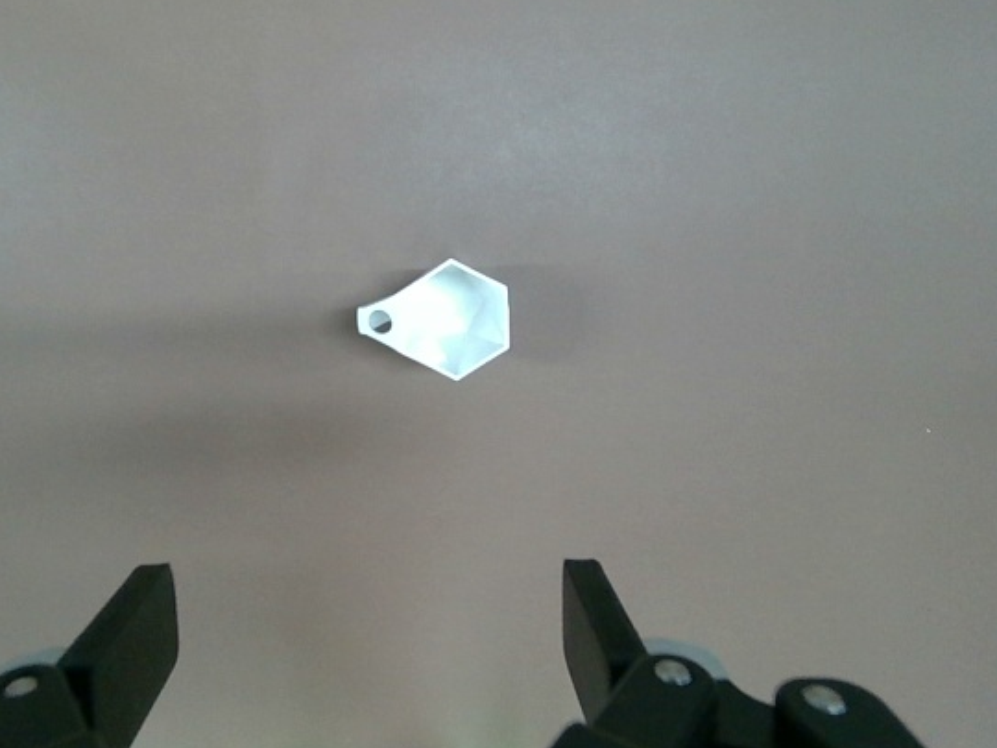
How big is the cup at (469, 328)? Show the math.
Actual span ≈ 9.5 cm
Opposite edges: (398, 293), (509, 348)
Apparent span = √((509 - 398)² + (348 - 293)²) = 124 px
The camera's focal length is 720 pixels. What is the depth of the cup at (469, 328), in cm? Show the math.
Depth = focal length · actual span / apparent span = 720 · 9.5 / 124 = 55.2 cm
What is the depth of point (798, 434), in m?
0.618
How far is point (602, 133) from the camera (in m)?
0.579
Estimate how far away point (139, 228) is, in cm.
59.5
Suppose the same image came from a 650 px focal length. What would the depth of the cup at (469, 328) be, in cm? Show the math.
Depth = focal length · actual span / apparent span = 650 · 9.5 / 124 = 49.8 cm
